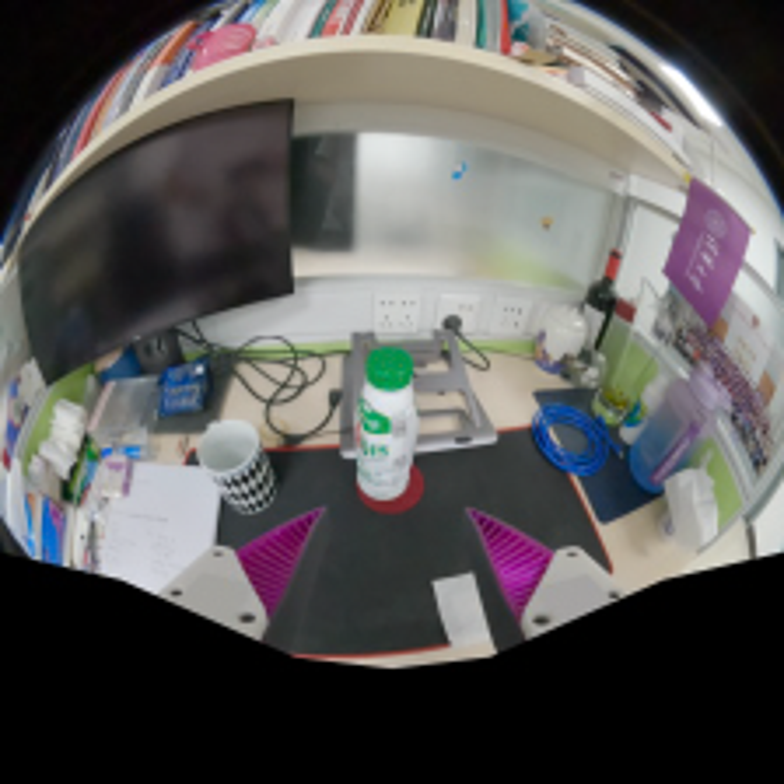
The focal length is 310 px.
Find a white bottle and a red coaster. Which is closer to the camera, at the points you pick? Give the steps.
White bottle: at (386, 421), depth: about 26.2 cm
Red coaster: at (411, 498), depth: about 35.5 cm
Compare the depths: 26.2 < 35.5
Answer: white bottle
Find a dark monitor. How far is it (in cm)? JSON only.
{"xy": [190, 218], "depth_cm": 28.8}
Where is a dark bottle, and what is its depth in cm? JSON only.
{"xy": [600, 302], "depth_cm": 48.7}
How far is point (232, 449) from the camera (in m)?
0.333
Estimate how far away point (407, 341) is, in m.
0.499
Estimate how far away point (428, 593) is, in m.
0.270
